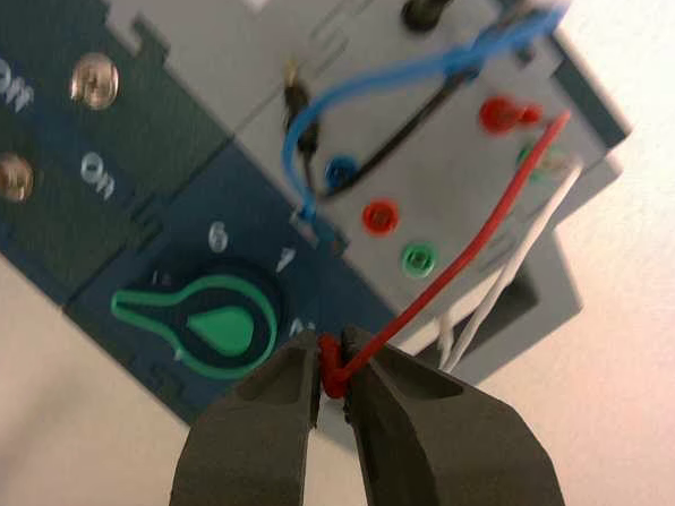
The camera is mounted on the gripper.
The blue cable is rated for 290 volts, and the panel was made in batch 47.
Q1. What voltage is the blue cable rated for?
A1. 290 volts

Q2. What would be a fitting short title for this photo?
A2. Gripper at an electronics board

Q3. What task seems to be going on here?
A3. A gripper is handling a red wire at a panel with colored sockets.

Q4. How far is the red plug seen at [509, 114] from the point at [327, 294]? Measure in mm. Roughly is fine. Digits only.
A4. 97

Q5. Find out if the red plug seen at [509, 114] is farther than 100 mm from the camera
Write 1 for yes and 0 for no.
A5. 1

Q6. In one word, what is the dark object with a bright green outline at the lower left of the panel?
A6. Knob

